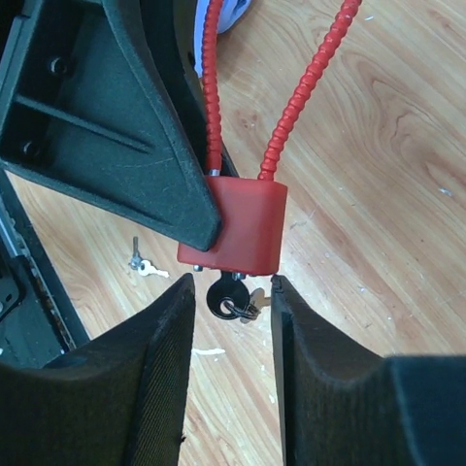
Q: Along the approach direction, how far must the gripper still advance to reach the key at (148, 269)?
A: around 6.3 inches
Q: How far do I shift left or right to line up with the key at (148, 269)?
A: left 3.9 inches
